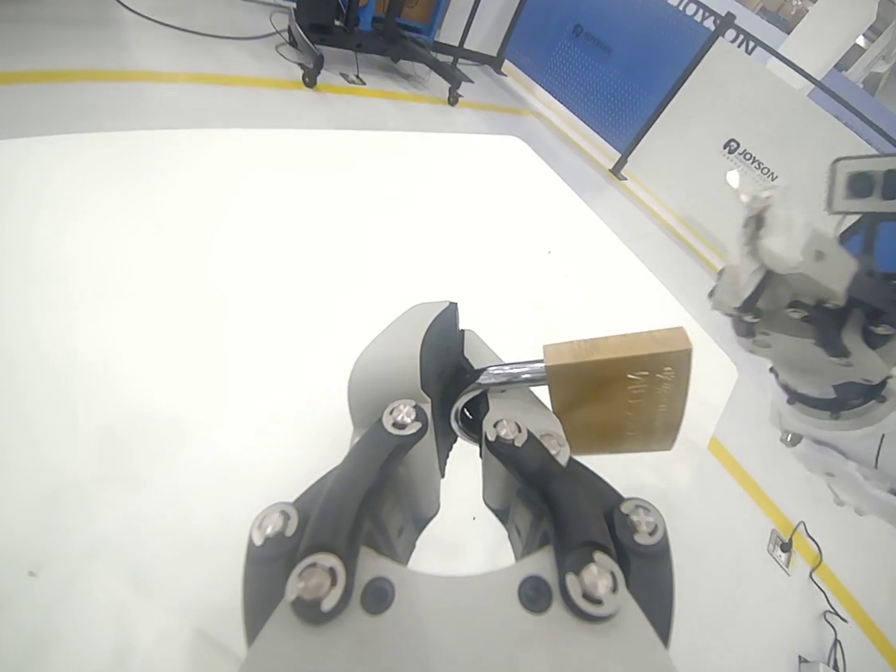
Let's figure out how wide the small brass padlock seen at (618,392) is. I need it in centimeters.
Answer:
~3.8cm
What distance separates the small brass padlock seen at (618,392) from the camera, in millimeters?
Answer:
~107mm
